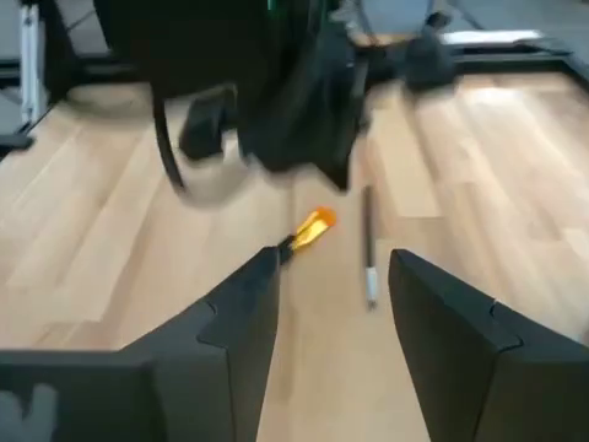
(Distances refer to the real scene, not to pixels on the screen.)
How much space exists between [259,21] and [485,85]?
0.505 metres

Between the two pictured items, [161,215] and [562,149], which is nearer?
[161,215]

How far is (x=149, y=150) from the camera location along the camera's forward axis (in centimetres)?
45.3

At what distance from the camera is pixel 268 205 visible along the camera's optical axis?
0.374m

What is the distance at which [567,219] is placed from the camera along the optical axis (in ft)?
1.124

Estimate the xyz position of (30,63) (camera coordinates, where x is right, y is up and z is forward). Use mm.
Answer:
(-341, 204, 516)

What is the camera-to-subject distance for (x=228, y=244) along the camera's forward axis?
339mm

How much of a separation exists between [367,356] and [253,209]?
17.3 centimetres

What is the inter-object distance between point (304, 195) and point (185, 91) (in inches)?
9.32

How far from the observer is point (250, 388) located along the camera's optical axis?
7.5 centimetres

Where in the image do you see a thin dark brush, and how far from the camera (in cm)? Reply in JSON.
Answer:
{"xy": [367, 251], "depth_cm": 32.7}

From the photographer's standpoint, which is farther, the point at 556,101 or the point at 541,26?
the point at 541,26

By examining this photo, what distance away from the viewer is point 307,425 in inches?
9.00

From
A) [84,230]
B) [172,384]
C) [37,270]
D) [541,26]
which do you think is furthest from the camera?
[541,26]

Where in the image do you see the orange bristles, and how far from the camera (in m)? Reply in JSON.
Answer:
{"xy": [315, 226], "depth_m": 0.346}

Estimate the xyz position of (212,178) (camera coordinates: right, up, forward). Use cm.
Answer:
(-8.3, 4.3, 40.8)

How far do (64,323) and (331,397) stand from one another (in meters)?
0.198

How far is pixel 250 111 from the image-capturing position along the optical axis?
0.187 meters

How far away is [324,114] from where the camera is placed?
0.615 ft
